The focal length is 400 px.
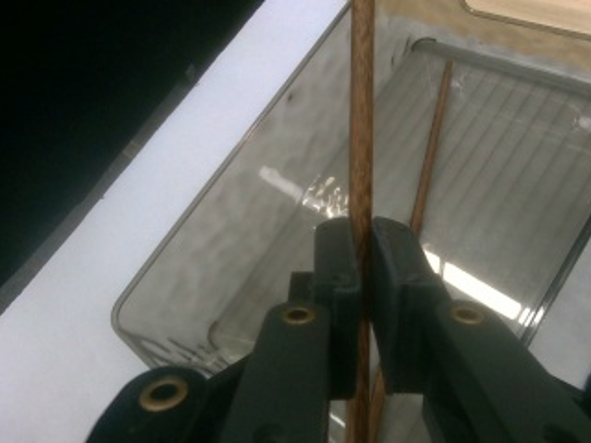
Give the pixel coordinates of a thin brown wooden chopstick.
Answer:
(361, 111)

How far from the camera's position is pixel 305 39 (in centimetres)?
32.7

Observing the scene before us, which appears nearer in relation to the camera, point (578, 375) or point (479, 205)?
point (578, 375)

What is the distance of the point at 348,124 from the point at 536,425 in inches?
9.53

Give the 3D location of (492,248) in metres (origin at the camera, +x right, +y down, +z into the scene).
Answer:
(0.106, 0.014, 0.209)

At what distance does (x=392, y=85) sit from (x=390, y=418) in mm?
208

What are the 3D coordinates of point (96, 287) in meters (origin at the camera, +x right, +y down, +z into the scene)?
(-0.146, 0.049, 0.307)

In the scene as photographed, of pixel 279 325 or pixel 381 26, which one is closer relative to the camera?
pixel 279 325

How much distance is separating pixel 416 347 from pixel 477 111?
215 mm

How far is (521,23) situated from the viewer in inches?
8.80

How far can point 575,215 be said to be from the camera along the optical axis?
7.80 inches

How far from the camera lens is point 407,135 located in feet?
0.837

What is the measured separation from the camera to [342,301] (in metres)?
0.069

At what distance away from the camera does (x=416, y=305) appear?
0.069 meters

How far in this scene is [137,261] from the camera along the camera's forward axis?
30.2cm

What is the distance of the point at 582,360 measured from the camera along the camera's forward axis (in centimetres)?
17.5

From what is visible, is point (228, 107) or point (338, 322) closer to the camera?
point (338, 322)

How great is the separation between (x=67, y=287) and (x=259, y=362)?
12.29 inches
